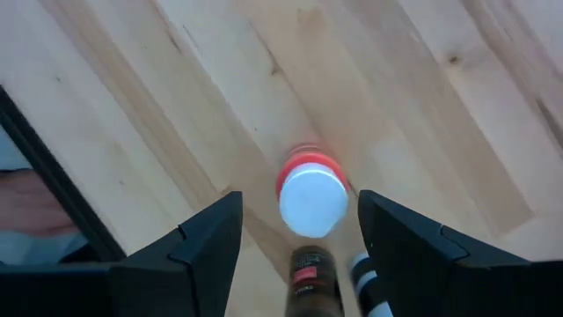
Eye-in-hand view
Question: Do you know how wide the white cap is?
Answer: Approx. 27 millimetres.

